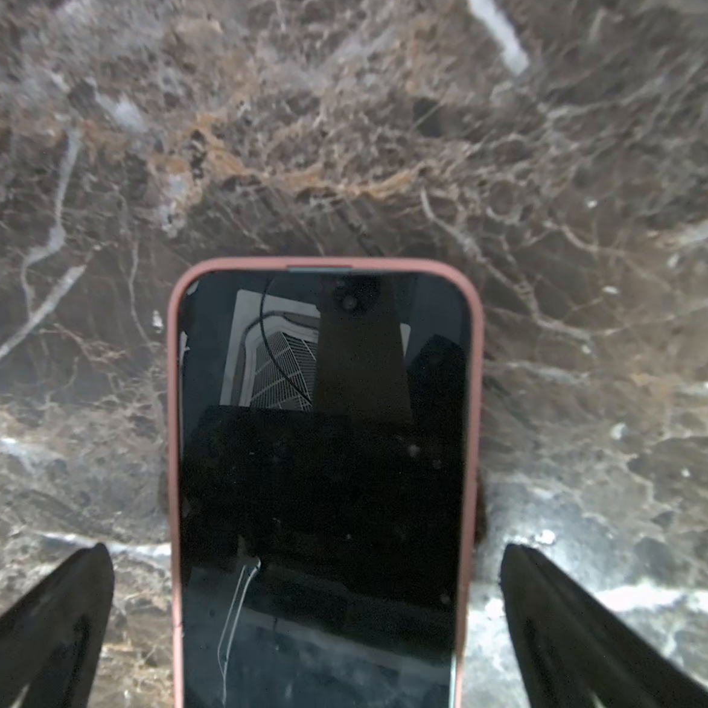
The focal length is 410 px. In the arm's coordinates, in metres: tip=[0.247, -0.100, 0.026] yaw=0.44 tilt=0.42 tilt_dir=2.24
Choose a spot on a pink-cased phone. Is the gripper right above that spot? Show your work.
Pink-cased phone: pixel (223, 264)
Spot straight below the gripper: (307, 539)
Error right in the picture ≈ -0.022 m
Error up in the picture ≈ 0.067 m
Picture right, in the arm's axes = (cos(yaw), sin(yaw)) = (cos(0.44), sin(0.44)) = (0.905, 0.426)
Picture up, in the arm's axes = (-sin(yaw), cos(yaw)) = (-0.426, 0.905)
Move = error right × picture right + error up × picture up = -0.022 × (0.905, 0.426) + 0.067 × (-0.426, 0.905) = (-0.048, 0.051) m
Goal = tip + move = (0.247, -0.100) + (-0.048, 0.051) = (0.199, -0.049) m
Distance to move = √((-0.048)² + 0.051²) = 0.070 m
Lined up (within 0.02 m)? 0.070 ≥ 0.02, so no
